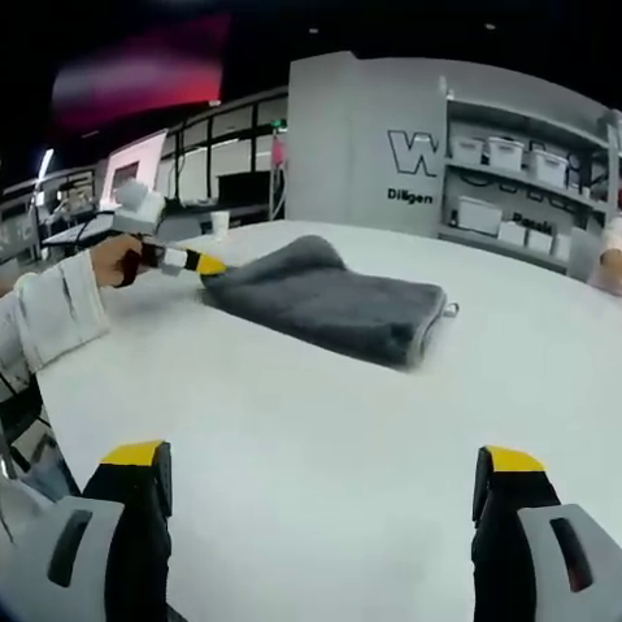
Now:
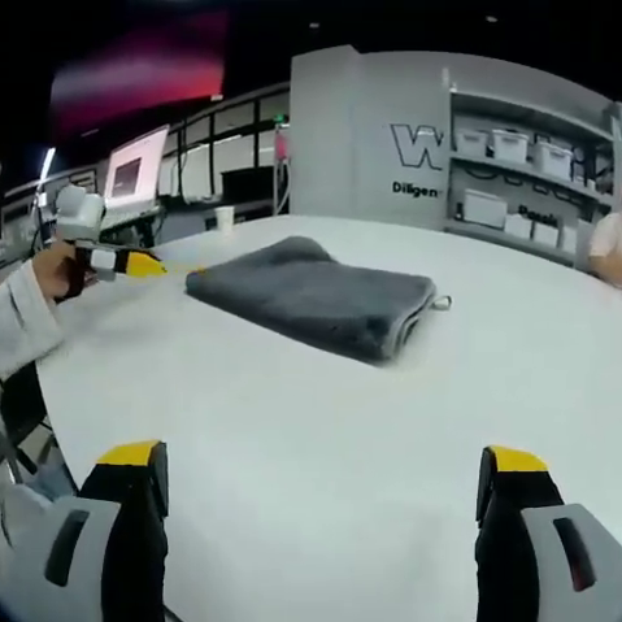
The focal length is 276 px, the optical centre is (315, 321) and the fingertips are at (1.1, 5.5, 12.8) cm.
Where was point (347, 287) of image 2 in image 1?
[363, 295]
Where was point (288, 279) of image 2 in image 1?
[305, 286]
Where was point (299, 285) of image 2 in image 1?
[315, 292]
